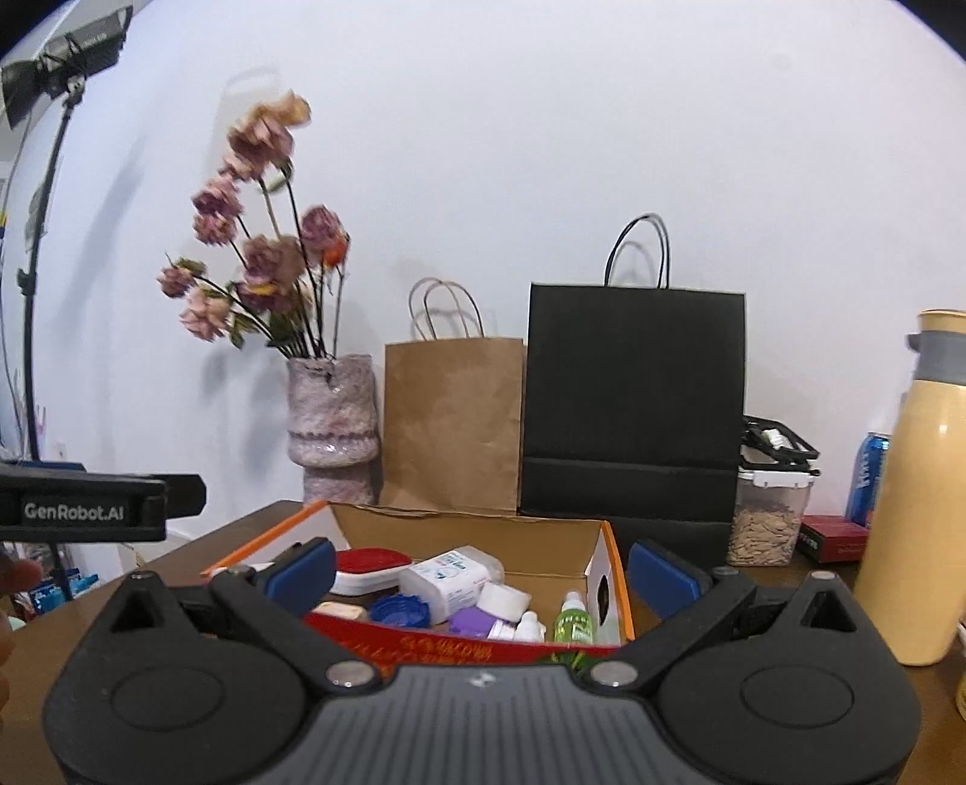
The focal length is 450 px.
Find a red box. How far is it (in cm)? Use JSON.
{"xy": [837, 538], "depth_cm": 43.2}
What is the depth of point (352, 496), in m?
0.611
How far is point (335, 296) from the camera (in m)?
0.666
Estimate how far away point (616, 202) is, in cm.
54.0
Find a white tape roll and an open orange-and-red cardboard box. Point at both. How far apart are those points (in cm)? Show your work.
White tape roll: pixel (505, 601), depth ~ 36.9 cm
Open orange-and-red cardboard box: pixel (616, 562), depth ~ 36.0 cm
Difference across the image ~ 10.1 cm
Depth difference = 36.9 - 36.0 = 0.9 cm
Distance = sqrt(difference across the image**2 + depth difference**2) = sqrt(10.1**2 + 0.9**2) = 10.1 cm
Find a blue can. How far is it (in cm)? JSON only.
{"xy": [867, 477], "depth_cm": 46.8}
